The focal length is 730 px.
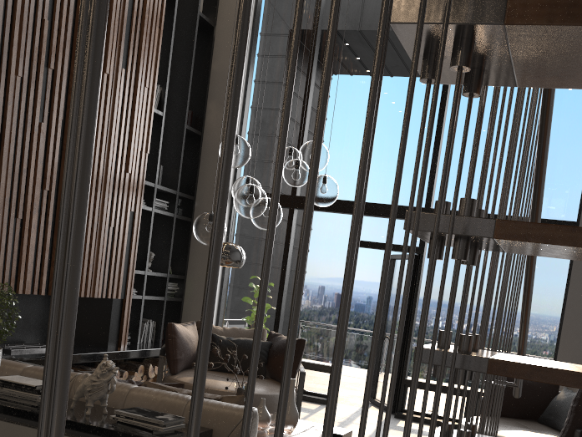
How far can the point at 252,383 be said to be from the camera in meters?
0.56

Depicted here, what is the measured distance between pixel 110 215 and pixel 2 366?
13.3 ft

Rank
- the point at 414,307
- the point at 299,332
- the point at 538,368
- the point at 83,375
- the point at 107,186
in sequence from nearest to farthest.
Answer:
the point at 538,368
the point at 83,375
the point at 107,186
the point at 414,307
the point at 299,332

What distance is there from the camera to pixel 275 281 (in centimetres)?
947

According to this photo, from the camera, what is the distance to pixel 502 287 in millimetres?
1935

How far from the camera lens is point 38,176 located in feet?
22.0

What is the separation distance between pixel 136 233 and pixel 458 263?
24.0ft

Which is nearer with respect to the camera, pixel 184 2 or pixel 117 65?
pixel 117 65

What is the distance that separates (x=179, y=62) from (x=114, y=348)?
3676 mm

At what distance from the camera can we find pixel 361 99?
9.38 m

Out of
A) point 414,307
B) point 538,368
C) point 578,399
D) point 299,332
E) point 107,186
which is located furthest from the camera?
point 299,332

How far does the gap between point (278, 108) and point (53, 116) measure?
353cm

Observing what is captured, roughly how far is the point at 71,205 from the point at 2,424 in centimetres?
333

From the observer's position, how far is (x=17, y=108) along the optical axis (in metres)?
6.45

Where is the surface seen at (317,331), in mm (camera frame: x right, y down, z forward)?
(337, 1415, 9183)

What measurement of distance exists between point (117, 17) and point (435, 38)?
7.16 meters

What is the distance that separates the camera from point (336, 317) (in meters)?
9.12

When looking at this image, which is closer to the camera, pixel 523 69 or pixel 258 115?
pixel 523 69

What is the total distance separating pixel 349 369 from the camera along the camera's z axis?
1317 centimetres

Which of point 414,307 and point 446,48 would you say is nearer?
point 446,48

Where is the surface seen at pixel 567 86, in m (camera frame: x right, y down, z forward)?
(0.39, -0.18, 1.08)

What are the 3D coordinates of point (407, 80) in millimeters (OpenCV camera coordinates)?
(1405, -1618, 9199)

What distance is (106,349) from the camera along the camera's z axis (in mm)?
7727
